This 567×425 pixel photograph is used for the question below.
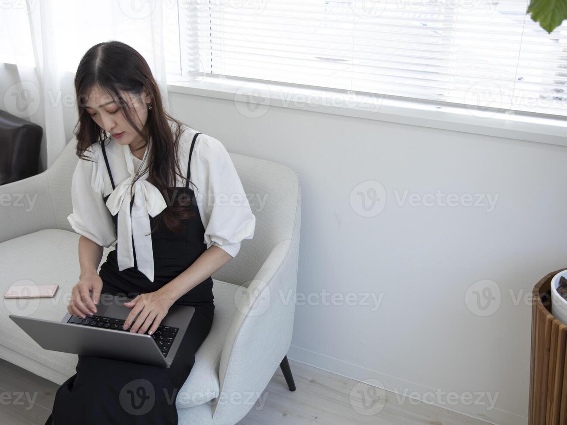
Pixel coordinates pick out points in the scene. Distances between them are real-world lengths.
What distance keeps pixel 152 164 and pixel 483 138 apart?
0.94 m

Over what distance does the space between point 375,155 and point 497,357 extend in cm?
76

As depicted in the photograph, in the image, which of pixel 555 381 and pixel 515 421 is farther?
pixel 515 421

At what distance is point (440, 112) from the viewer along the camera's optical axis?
1.58m

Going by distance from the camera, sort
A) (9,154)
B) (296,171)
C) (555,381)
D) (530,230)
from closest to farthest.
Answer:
(555,381) → (530,230) → (296,171) → (9,154)

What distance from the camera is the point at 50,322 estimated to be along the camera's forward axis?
1.22m

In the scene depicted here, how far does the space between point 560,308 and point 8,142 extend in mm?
2085

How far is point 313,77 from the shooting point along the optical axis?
1801mm

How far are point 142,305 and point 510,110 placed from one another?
117 cm

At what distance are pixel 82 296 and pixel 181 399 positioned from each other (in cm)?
40

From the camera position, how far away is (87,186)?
1.53m

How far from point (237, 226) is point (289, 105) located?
0.50 meters

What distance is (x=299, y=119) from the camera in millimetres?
1764

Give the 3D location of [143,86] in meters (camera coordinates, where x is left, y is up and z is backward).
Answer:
(0.36, 0.33, -1.37)

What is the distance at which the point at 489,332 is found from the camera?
1676mm

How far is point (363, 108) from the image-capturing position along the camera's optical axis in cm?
164

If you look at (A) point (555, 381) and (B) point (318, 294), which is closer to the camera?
(A) point (555, 381)

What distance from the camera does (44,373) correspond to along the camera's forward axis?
156 cm

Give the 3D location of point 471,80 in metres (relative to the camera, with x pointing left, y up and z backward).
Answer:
(-0.56, 0.39, -1.55)

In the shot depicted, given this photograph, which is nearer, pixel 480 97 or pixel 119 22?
pixel 480 97

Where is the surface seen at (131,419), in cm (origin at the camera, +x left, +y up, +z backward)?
(37, -51, -129)

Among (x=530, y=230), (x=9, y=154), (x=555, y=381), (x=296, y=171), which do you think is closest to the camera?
(x=555, y=381)

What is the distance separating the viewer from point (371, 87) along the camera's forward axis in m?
1.71
